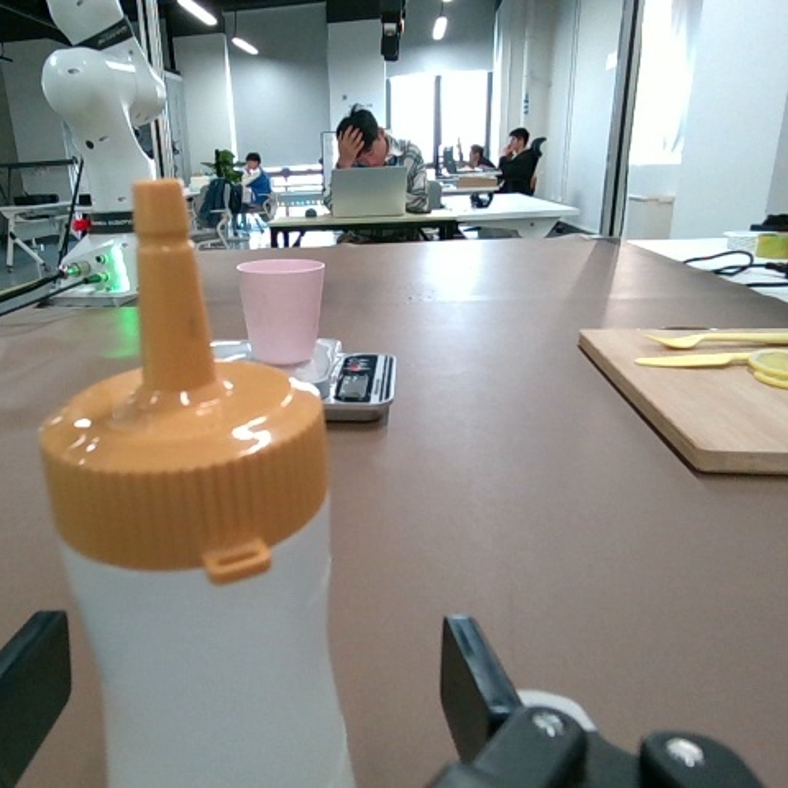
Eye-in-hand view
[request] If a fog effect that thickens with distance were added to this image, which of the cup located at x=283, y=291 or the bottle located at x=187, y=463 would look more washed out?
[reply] The cup.
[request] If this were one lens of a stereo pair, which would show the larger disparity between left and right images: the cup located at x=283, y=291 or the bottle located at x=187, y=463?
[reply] The bottle.
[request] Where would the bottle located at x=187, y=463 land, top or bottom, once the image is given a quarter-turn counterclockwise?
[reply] Bottom.
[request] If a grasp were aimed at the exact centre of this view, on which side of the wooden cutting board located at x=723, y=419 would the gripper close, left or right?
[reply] Left.
